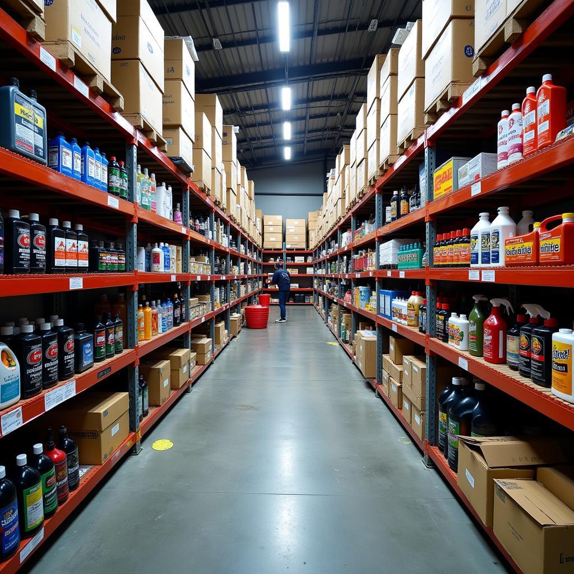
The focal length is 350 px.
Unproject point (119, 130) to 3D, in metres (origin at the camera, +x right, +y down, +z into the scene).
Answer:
(-1.12, -1.04, 2.35)

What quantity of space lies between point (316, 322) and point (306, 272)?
243 inches

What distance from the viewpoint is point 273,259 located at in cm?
1622

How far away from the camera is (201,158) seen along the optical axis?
423 centimetres

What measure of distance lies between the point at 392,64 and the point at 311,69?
6612mm

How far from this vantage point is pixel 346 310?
721cm

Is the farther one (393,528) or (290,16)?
(290,16)

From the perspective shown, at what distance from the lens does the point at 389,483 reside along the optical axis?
7.30 feet

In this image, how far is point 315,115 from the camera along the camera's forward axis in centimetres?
1227

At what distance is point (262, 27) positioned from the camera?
7.17 metres

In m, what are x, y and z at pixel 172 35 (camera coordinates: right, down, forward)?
(-2.21, -4.88, 6.81)

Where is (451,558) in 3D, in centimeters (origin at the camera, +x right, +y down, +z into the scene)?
(76, 125, 162)

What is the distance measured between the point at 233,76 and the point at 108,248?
809 centimetres

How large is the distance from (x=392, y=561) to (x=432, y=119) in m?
2.54

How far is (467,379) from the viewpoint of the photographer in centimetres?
236

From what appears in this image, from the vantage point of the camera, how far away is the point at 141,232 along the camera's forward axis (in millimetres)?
4305

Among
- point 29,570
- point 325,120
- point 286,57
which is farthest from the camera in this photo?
point 325,120

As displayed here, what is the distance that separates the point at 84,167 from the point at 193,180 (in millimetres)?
2188

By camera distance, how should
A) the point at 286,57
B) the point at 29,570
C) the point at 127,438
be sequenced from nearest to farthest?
the point at 29,570, the point at 127,438, the point at 286,57

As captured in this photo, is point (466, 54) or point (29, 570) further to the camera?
point (466, 54)

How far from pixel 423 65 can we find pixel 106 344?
119 inches

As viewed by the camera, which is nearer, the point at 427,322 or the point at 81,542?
the point at 81,542

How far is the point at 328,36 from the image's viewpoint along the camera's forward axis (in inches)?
308
